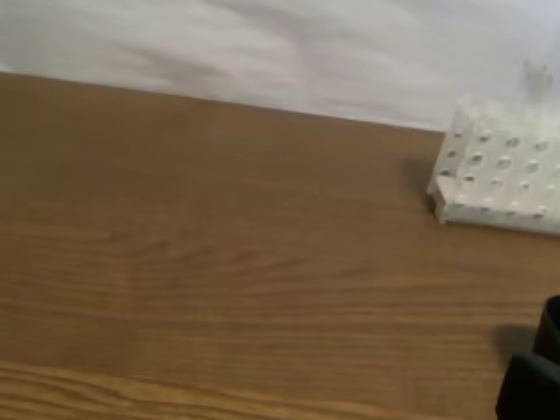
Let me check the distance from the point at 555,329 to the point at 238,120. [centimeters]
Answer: 35.3 centimeters
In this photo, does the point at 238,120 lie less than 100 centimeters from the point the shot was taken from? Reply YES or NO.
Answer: YES
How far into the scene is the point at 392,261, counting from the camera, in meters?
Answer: 0.439 meters
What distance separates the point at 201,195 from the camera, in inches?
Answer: 18.4 inches
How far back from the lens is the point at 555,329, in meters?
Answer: 0.354 meters
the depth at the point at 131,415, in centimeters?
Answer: 28.8 centimeters
